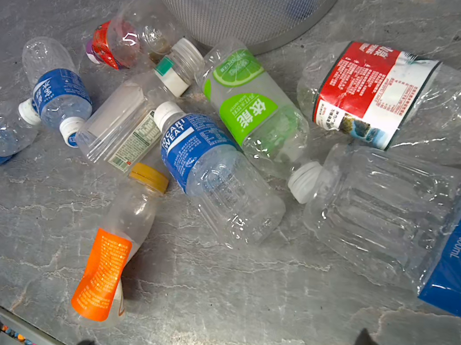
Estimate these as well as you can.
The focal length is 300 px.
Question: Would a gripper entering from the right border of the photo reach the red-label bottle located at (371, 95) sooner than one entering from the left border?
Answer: Yes.

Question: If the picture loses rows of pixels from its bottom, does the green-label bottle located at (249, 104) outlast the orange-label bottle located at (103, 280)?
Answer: Yes.

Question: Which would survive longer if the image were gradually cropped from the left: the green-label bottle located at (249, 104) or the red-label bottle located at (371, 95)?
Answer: The red-label bottle.

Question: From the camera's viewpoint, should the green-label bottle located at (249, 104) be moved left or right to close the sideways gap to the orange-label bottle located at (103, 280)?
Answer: Left.

